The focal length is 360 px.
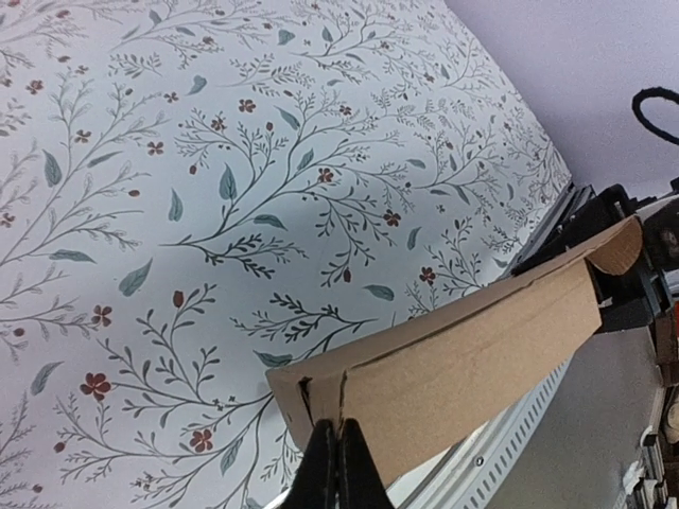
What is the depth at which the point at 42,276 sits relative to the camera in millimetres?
186

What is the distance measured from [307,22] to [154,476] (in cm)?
47.1

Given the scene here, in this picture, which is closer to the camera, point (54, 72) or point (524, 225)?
point (54, 72)

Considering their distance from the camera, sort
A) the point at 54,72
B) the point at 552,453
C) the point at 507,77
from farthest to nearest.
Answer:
the point at 507,77 → the point at 552,453 → the point at 54,72

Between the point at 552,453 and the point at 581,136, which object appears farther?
the point at 581,136

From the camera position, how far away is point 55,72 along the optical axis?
22.4 cm

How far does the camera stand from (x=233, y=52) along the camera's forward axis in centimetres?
31.5

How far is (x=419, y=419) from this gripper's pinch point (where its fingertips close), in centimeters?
5.2

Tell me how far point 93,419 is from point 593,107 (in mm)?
819

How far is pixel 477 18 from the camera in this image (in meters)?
0.613

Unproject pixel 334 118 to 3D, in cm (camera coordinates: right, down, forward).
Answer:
(-0.1, -13.0, 34.3)

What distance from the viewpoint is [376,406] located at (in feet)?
0.412

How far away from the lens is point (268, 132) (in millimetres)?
303

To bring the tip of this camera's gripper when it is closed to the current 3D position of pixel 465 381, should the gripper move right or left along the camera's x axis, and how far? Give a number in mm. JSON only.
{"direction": "right", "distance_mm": 55}

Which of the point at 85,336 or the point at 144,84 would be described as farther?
the point at 144,84

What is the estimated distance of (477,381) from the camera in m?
0.145

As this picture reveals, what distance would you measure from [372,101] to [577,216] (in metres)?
0.254

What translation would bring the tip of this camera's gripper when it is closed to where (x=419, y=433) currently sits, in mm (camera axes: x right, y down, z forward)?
(33, 20, 36)

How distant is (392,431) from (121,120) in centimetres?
28.5

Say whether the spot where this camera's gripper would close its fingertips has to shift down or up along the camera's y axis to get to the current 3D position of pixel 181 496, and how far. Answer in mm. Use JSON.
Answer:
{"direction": "down", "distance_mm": 108}

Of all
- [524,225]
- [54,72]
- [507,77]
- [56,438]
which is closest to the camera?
[56,438]

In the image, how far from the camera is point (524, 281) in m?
0.174

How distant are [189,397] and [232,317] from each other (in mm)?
63

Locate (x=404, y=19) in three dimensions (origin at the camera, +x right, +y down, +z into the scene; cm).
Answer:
(10.9, -36.4, 48.8)

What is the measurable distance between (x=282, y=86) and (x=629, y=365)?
73.2 centimetres

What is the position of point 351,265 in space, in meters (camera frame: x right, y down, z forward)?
(0.013, 0.013, 0.297)

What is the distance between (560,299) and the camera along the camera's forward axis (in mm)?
170
